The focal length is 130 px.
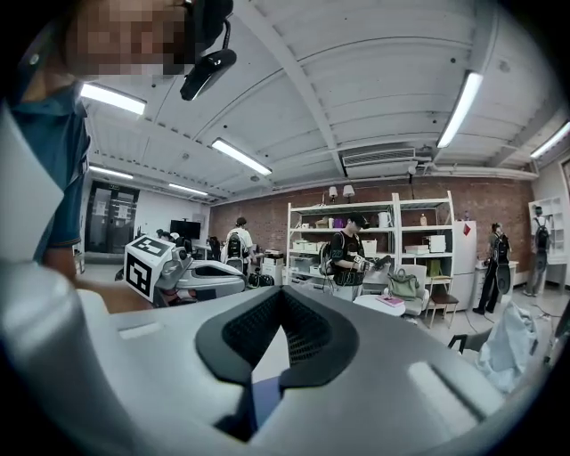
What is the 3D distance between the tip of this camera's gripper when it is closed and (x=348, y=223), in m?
1.512

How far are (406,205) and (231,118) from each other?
3.050m

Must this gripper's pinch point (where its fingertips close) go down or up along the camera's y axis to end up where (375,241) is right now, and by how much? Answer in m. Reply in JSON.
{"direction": "down", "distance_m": 0.225}

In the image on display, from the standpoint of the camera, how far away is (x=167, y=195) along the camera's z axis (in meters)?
4.165

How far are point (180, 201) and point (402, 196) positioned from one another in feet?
22.716

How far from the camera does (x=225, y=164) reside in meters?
2.813

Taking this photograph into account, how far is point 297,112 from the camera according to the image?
1463 millimetres

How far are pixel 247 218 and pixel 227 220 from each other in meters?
1.084

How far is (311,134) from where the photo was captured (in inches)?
72.90

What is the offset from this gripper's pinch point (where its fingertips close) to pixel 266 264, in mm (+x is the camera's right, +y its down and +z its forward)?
(-387, 887, 3022)

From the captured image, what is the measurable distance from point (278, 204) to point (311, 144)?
1.958 meters

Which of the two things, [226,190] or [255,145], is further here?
[226,190]

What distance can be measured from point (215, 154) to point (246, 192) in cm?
211.0

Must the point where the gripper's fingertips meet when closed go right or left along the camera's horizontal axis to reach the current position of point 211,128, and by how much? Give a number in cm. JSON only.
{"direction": "left", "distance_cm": 110.8}

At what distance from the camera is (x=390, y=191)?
2.332 metres

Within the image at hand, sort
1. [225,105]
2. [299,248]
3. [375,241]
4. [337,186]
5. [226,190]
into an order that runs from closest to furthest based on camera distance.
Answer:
[225,105], [375,241], [299,248], [337,186], [226,190]

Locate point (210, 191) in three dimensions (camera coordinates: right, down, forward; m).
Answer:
(-2.485, -1.126, 4.223)

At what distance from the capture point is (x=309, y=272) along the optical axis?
7.969ft

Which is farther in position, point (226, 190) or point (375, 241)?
point (226, 190)

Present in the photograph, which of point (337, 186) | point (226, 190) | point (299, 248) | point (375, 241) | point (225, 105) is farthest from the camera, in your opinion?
point (226, 190)

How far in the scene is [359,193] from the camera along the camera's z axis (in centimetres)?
268.0

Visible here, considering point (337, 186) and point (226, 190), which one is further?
point (226, 190)

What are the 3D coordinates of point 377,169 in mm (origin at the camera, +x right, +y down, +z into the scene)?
(1823, -1071, 2199)

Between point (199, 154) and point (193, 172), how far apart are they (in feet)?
3.605

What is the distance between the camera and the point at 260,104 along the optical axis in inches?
52.73

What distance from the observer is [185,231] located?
4.665 meters

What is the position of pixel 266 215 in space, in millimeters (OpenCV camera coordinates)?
(-492, -290, 3981)
